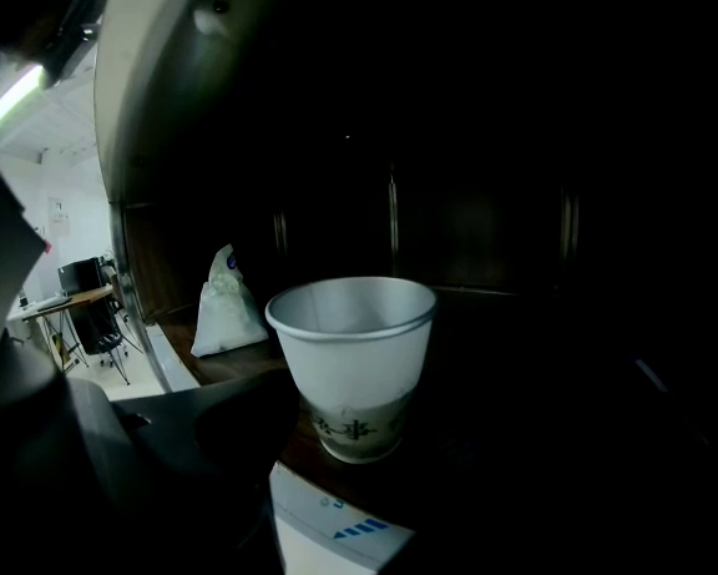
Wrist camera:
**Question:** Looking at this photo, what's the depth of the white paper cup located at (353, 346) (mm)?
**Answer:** 49 mm

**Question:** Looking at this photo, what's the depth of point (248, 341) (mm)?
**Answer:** 183 mm

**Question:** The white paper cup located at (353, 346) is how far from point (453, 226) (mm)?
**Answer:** 333 mm

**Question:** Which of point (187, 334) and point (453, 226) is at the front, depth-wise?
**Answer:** point (187, 334)

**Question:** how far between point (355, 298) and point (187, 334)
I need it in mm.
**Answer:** 264 mm

